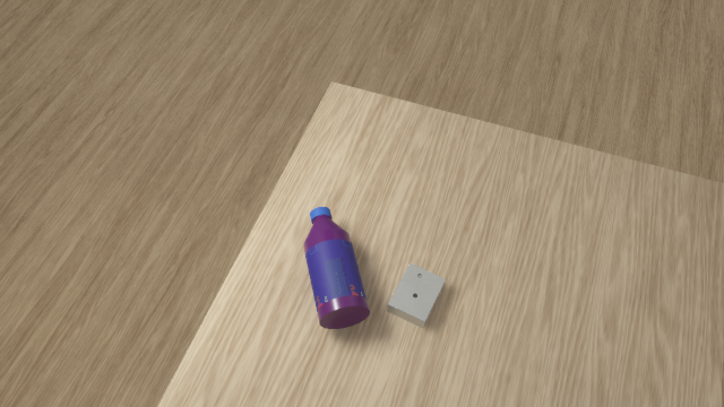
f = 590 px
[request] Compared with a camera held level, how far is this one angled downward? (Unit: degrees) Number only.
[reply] 56
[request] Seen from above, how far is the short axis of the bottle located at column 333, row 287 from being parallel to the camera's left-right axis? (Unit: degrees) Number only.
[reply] 14
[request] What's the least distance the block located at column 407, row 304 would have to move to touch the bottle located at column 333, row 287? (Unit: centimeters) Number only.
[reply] 2.8
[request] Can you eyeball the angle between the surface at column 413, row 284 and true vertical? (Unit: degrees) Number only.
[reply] 89
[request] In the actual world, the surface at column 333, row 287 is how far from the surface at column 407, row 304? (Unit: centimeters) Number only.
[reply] 10.7
